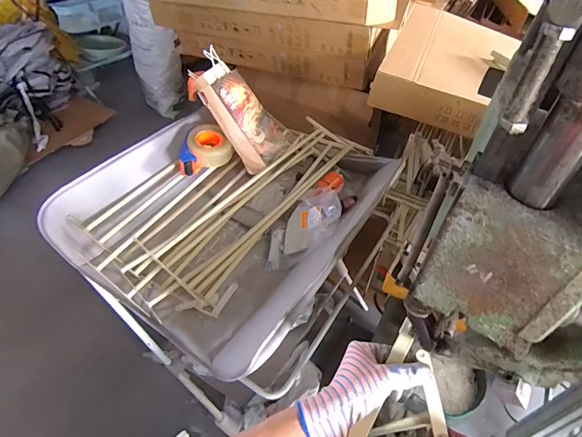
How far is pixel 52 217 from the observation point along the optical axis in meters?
0.901

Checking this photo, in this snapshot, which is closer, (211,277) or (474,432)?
(211,277)

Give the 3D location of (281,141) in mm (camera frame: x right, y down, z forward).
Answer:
(-27, -243, 1123)

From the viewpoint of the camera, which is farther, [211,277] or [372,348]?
[211,277]

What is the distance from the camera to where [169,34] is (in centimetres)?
226.9

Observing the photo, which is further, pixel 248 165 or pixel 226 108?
pixel 248 165

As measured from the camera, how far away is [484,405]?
4.906ft

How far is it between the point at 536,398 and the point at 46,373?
7.342 ft

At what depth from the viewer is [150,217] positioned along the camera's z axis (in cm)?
100.5

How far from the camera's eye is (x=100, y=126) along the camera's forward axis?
2.526 m

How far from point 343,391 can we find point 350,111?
1.128 m

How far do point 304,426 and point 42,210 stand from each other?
0.815 meters

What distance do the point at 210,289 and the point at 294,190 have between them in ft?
1.219

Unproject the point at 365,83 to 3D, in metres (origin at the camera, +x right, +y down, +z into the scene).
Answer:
(0.282, -0.508, 1.328)

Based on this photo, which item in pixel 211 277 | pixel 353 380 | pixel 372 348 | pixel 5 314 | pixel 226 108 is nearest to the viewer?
pixel 353 380

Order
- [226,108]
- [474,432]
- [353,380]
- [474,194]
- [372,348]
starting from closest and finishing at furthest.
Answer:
[474,194] → [353,380] → [372,348] → [226,108] → [474,432]

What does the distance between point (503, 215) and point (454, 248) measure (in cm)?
4.6

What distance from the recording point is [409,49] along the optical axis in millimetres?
1163

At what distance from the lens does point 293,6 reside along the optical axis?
117.2 centimetres

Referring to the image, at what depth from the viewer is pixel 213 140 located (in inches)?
43.26

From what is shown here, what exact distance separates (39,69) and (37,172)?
60.8cm

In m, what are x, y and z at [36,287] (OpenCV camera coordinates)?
(-1.237, 0.332, 1.868)

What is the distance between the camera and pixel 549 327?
0.251 m
